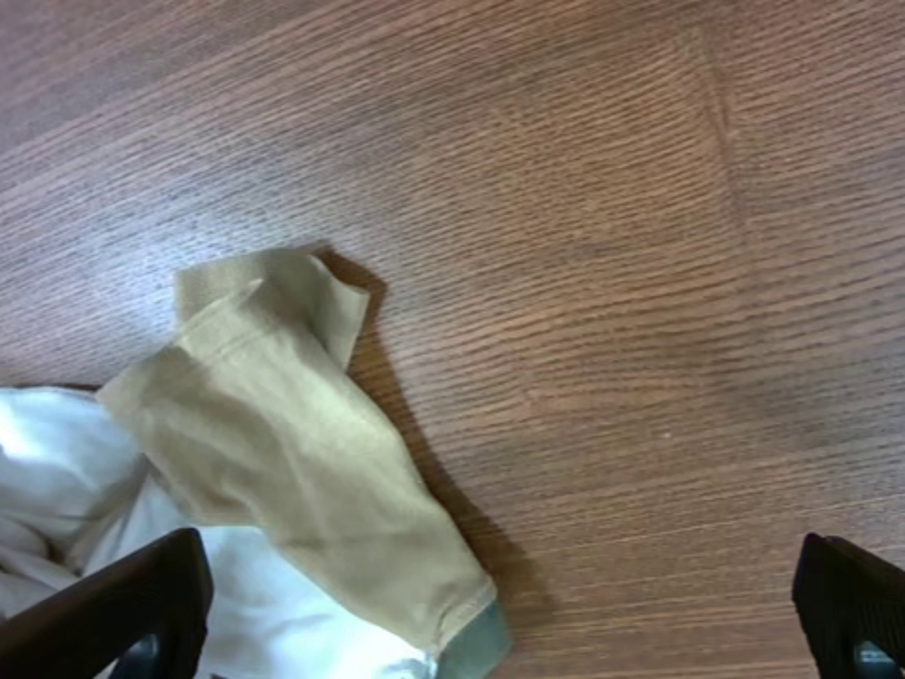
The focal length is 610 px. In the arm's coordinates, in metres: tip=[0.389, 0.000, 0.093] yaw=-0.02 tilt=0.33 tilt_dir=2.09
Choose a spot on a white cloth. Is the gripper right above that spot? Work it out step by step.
White cloth: pixel (42, 500)
Spot straight below the gripper: (573, 401)
Offset right in the picture ≈ -0.208 m
Offset up in the picture ≈ -0.052 m
Picture right, in the arm's axes = (cos(yaw), sin(yaw)) = (cos(-0.02), sin(-0.02)) = (1.000, -0.020)
Picture up, in the arm's axes = (-sin(yaw), cos(yaw)) = (0.020, 1.000)
Move = offset right × picture right + offset up × picture up = -0.208 × (1.000, -0.020) + (-0.052) × (0.020, 1.000) = (-0.209, -0.048) m
Goal = tip + move = (0.389, 0.000) + (-0.209, -0.048) = (0.180, -0.048) m
Distance to move = √((-0.209)² + (-0.048)²) = 0.214 m
Lined up (within 0.02 m)? 0.214 ≥ 0.02, so no
